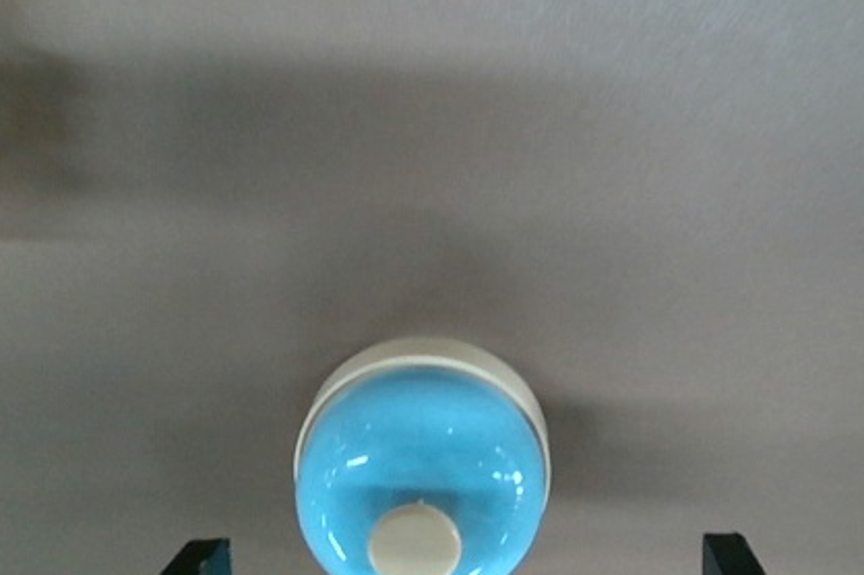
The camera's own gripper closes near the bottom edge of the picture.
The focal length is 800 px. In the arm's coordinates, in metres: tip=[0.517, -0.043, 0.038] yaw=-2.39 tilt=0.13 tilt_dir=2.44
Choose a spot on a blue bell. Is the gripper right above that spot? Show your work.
Blue bell: pixel (422, 474)
Spot straight below the gripper: (467, 535)
Gap right in the picture ≈ -0.010 m
Gap up in the picture ≈ 0.012 m
Picture right, in the arm's axes = (cos(yaw), sin(yaw)) = (cos(-2.39), sin(-2.39)) = (-0.731, -0.683)
Picture up, in the arm's axes = (-sin(yaw), cos(yaw)) = (0.683, -0.731)
Move = gap right × picture right + gap up × picture up = -0.010 × (-0.731, -0.683) + 0.012 × (0.683, -0.731) = (0.016, -0.002) m
Target = tip + move = (0.517, -0.043) + (0.016, -0.002) = (0.533, -0.045) m
Distance to move = √(0.016² + (-0.002)²) = 0.016 m
Lined up (within 0.02 m)? 0.016 < 0.02, so yes
